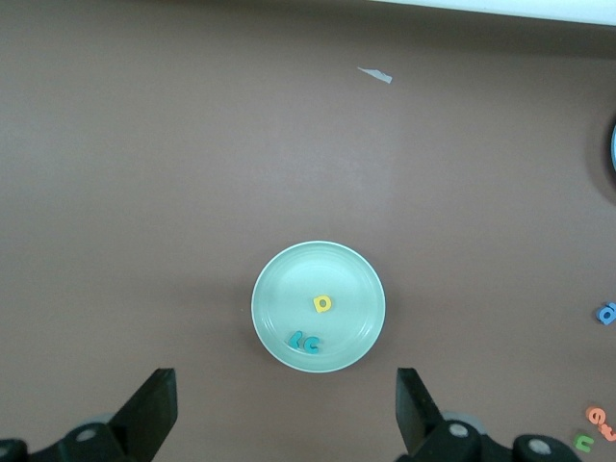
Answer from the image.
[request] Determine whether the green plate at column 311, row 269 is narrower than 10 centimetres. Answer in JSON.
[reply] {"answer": false}
